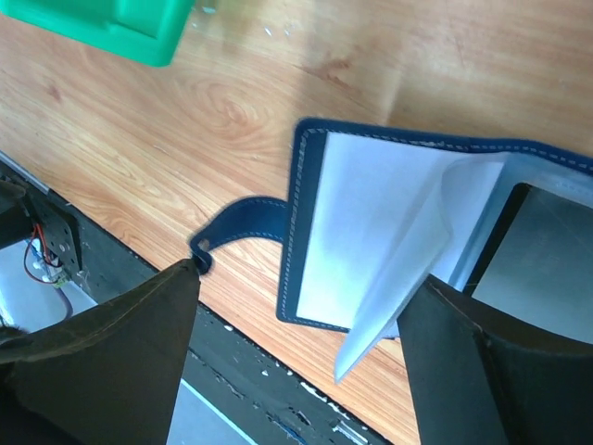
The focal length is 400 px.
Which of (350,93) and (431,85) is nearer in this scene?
(431,85)

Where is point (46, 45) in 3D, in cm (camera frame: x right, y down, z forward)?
(-19.1, -13.5, 29.9)

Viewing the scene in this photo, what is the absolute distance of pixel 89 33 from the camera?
0.551 feet

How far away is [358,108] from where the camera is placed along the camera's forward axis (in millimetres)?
169

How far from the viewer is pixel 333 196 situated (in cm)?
14.2

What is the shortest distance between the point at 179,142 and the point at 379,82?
141 mm

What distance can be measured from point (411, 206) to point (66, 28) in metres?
0.16

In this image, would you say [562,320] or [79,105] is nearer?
[562,320]

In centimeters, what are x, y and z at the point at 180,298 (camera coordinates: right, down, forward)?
(-3.6, 2.4, 12.4)

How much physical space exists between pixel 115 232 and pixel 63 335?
306 mm

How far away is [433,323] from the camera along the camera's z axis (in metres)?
0.10

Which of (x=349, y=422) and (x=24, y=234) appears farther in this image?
(x=24, y=234)

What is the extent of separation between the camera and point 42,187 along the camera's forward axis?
417 millimetres

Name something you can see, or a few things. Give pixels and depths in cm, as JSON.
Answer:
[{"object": "holder", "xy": [360, 222], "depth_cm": 14.5}, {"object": "dark credit card", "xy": [583, 269], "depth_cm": 14.1}]

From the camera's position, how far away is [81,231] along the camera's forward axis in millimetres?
401

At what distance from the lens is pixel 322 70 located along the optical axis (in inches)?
6.75

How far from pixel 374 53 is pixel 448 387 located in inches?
4.80

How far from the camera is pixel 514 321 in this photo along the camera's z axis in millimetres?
86
